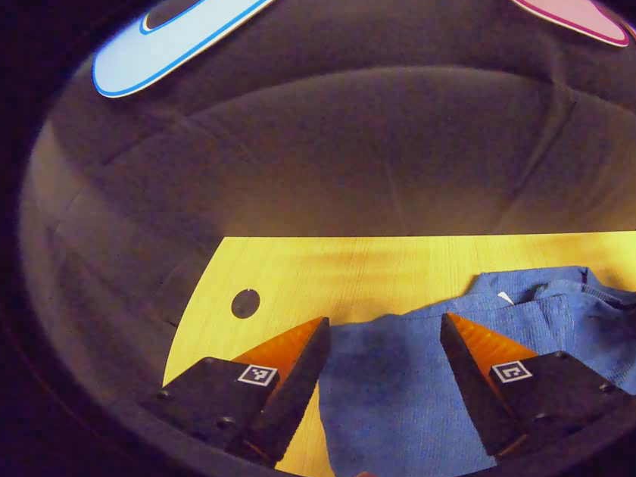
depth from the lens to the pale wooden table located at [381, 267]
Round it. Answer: 0.32 m
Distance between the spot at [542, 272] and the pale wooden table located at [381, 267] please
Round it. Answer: 0.22 m
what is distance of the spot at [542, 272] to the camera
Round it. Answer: 0.20 m
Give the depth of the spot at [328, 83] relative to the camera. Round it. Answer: 0.13 m
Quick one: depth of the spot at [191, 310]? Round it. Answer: 0.40 m
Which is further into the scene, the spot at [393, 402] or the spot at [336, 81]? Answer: the spot at [393, 402]
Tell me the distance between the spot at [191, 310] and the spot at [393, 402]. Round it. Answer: 0.38 m
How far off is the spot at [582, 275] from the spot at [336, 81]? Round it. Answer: 0.38 m
